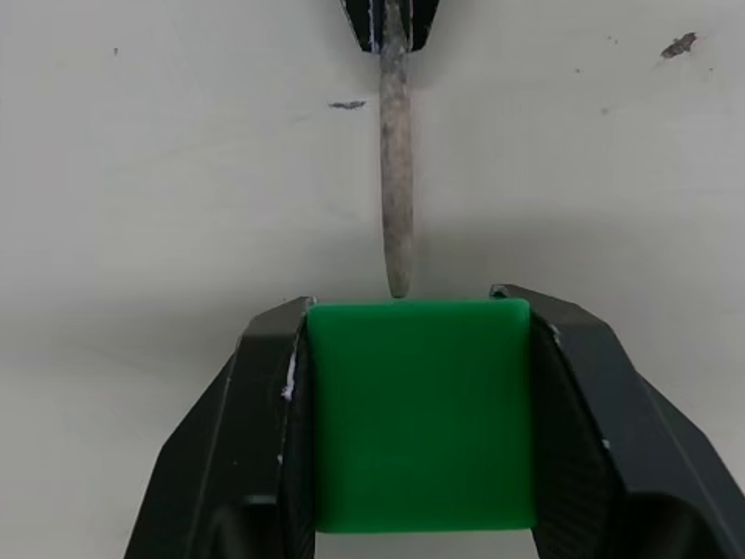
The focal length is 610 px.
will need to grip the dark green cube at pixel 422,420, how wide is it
Roughly 2.7 centimetres.
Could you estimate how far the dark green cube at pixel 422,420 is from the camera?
Roughly 7.7 centimetres.
